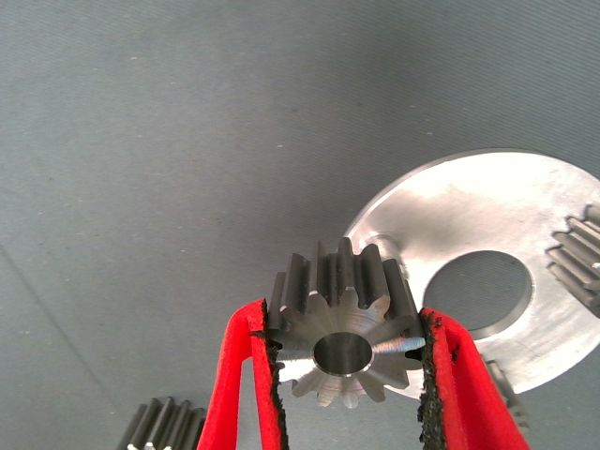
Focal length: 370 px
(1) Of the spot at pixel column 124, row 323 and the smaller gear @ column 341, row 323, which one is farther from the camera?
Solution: The spot at pixel column 124, row 323, it's more distant.
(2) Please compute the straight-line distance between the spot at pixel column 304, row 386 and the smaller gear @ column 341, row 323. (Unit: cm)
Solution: Approximately 2.4 cm.
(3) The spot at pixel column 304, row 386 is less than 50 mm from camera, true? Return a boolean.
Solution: False
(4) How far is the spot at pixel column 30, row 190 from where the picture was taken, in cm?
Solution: Roughly 16.9 cm from the viewpoint.
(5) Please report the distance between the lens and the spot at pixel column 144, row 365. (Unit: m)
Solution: Depth: 0.211 m.
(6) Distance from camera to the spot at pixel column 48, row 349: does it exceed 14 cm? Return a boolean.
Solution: True
